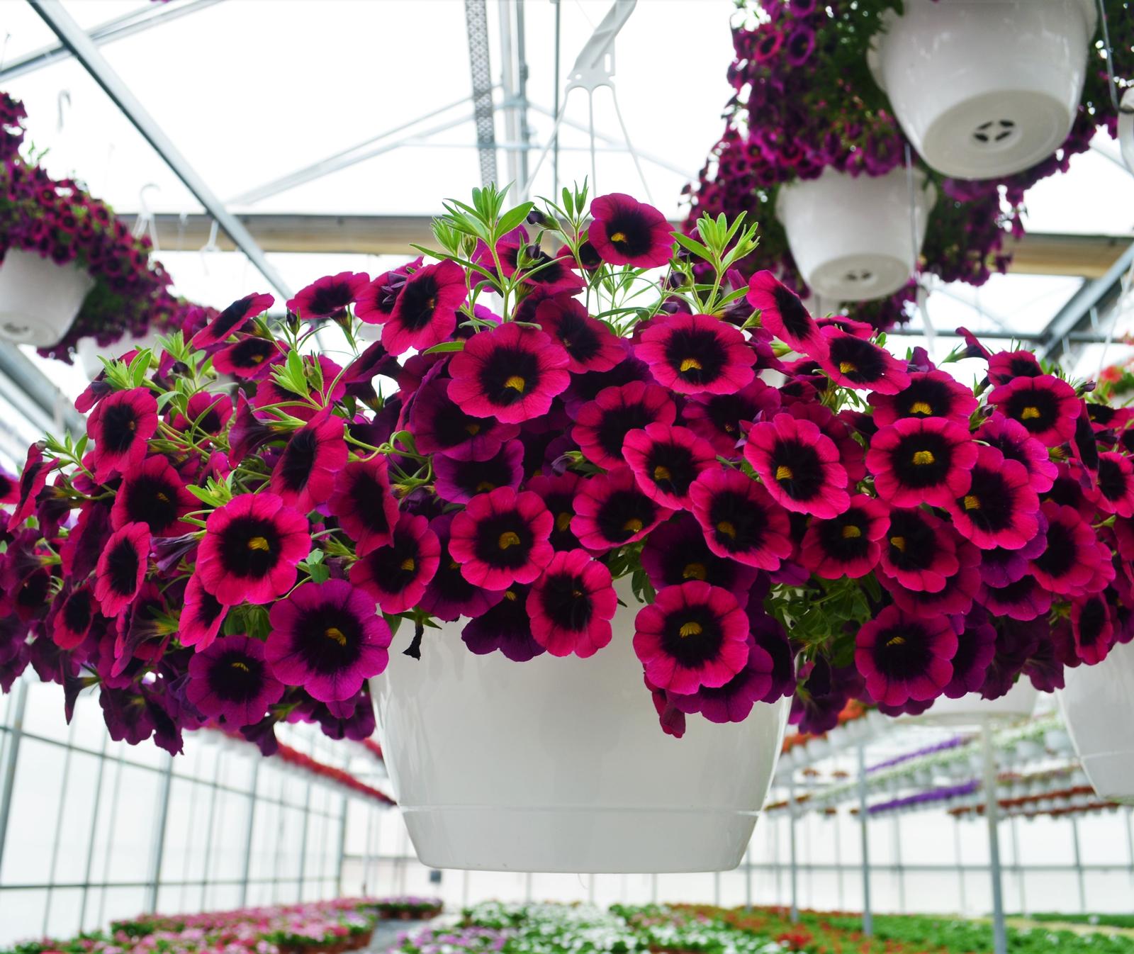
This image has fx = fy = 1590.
Report the depth value at the white plastic pot located at (565, 762).

38.3 inches

Which is closer: the surface at (1106, 772), the surface at (609, 476)?

The surface at (609, 476)

Checking: how far is the surface at (448, 434) from my camera right now?

37.7 inches

The white plastic pot located at (565, 762) and the surface at (410, 714): distance?

4.5 inches

Tell me how far into the scene the surface at (410, 714) sits, measured from the camera.

40.2 inches

